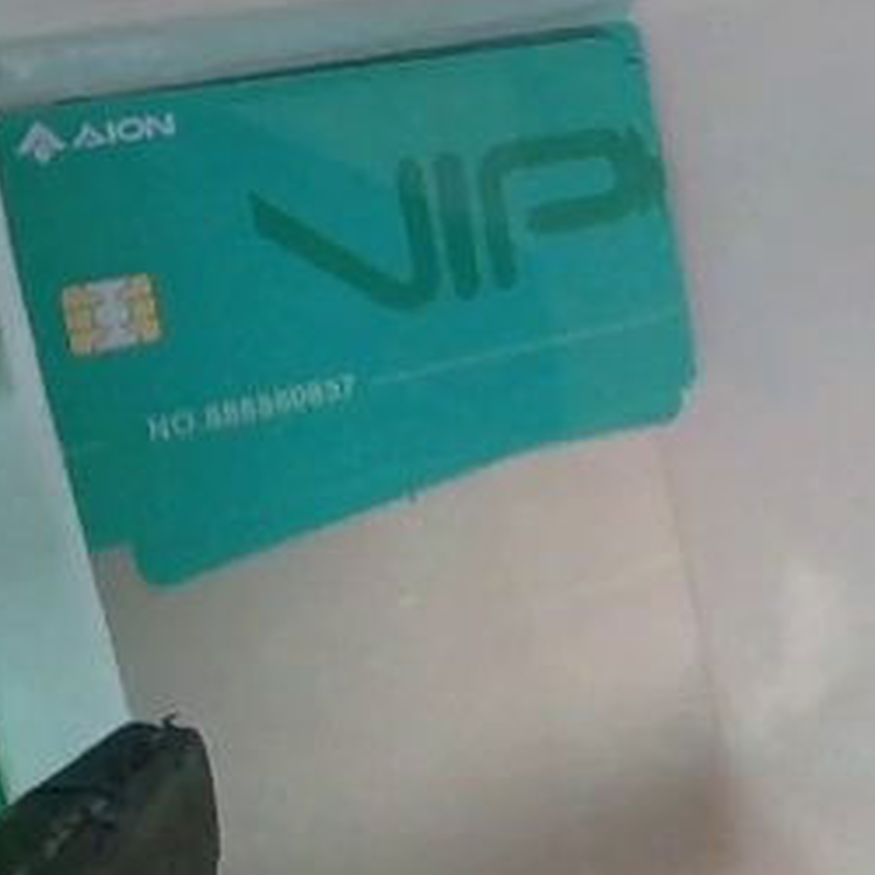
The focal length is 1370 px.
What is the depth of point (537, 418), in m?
0.197
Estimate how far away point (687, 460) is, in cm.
22.2
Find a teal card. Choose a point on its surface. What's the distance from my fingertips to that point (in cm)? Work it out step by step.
Where the fingertips would meet: at (593, 804), depth ≈ 9.5 cm
Teal card: at (327, 292), depth ≈ 18.3 cm
Ahead = object depth - fingertip depth = 18.3 - 9.5 = 8.8 cm
Right of the fingertips ≈ -3.5 cm
Down from the fingertips ≈ -3.7 cm
Straight-line distance = sqrt(ahead^2 + right^2 + down^2) = sqrt(8.8^2 + (-3.5)^2 + (-3.7)^2) = 10.2 cm
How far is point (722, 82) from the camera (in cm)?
18.7
